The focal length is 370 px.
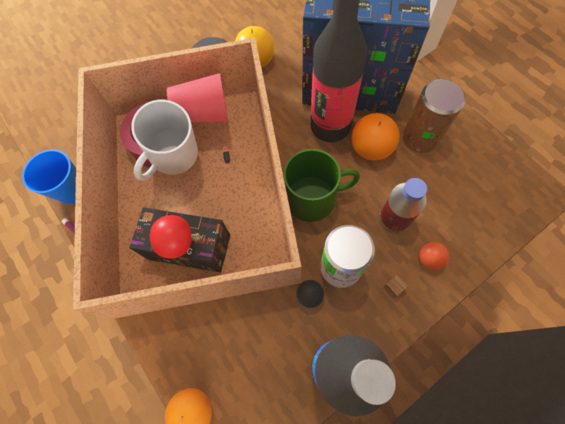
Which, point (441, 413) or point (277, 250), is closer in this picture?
point (277, 250)

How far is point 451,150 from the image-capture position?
26.51 inches

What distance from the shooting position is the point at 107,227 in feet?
1.983

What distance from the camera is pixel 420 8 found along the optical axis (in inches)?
20.92

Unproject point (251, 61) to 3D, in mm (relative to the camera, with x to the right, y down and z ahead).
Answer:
(-55, -270, 668)

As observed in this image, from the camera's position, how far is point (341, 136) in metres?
0.680

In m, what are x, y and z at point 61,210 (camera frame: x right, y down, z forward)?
(-0.395, -0.003, 0.666)

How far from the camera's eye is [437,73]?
1631 mm

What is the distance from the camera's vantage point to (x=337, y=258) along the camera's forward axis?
1.603 ft

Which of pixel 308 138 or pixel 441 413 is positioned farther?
pixel 441 413

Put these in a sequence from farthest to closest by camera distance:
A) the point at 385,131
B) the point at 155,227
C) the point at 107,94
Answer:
the point at 107,94
the point at 385,131
the point at 155,227

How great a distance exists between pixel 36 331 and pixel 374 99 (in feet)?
4.476

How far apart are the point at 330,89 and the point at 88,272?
0.435 metres

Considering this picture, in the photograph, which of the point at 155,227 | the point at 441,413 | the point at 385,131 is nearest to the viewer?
the point at 155,227

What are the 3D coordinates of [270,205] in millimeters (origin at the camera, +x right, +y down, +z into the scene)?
(-21, -10, 648)

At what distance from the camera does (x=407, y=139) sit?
0.664 meters

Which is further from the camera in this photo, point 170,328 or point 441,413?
point 441,413

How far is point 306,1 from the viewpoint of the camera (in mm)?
546

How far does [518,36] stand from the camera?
1.685 m

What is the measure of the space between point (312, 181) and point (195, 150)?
20.6 centimetres

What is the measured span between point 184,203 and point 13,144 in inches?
54.62

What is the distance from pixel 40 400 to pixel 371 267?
125.2cm

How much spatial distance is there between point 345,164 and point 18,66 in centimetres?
71.6
